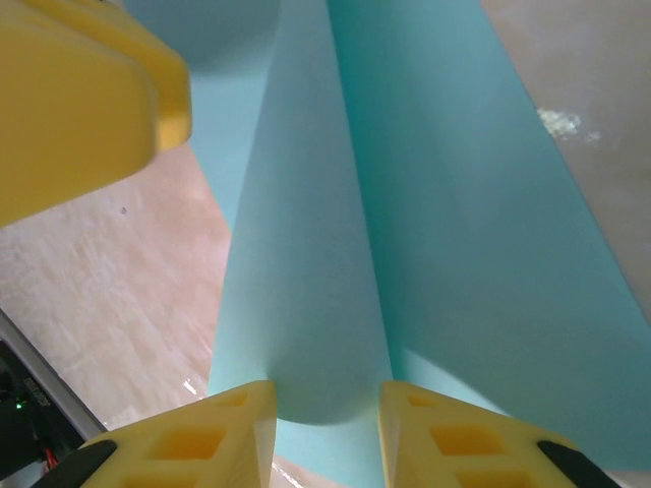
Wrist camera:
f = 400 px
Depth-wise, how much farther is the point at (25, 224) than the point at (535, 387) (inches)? 7.1in
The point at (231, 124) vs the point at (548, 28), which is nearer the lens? The point at (548, 28)
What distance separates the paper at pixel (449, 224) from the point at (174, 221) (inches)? 4.4in
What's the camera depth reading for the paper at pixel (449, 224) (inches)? 3.6in
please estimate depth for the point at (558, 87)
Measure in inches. 2.9in
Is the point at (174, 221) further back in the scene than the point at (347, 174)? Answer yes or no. Yes
